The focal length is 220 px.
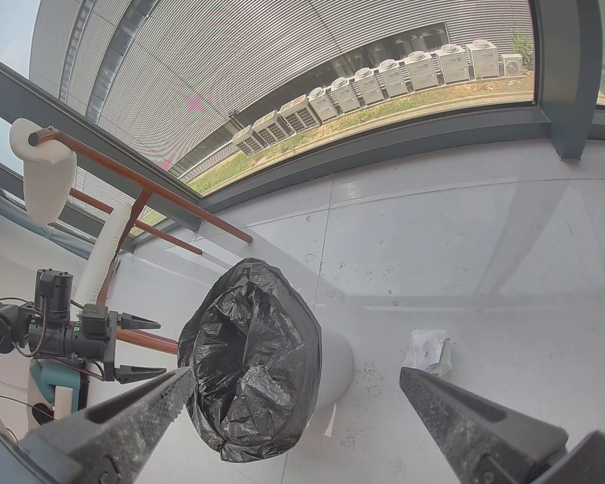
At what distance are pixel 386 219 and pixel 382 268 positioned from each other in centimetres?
12.8

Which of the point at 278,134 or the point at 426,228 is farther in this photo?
the point at 278,134

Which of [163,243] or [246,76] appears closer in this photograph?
[246,76]

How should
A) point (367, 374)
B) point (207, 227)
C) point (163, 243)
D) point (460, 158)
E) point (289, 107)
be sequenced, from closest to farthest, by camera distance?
1. point (367, 374)
2. point (460, 158)
3. point (289, 107)
4. point (207, 227)
5. point (163, 243)

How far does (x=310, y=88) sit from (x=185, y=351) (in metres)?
0.67

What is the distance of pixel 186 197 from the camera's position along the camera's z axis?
1049 mm

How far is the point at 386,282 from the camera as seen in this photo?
444mm

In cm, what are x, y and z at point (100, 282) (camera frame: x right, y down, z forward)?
(-41.4, 7.3, 33.6)

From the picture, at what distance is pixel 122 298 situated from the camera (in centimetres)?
151.5

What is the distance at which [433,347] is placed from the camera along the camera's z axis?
273 mm

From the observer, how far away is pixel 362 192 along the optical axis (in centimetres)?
58.8

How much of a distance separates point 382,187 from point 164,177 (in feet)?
3.21

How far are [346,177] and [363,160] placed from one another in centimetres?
7.3

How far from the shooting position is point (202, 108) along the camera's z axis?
0.62 metres

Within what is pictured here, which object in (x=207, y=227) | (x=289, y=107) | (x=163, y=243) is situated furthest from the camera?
(x=163, y=243)

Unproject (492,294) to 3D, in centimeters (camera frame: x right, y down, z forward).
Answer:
(35.2, 8.8, 31.3)

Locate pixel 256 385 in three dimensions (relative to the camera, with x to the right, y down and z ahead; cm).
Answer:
(-5.4, 16.7, 21.8)

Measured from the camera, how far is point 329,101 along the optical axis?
0.54 metres

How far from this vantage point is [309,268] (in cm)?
57.4

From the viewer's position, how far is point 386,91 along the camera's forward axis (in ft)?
1.56

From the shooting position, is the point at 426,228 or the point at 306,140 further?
the point at 306,140

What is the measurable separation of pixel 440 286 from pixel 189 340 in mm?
483

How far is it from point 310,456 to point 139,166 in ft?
4.06
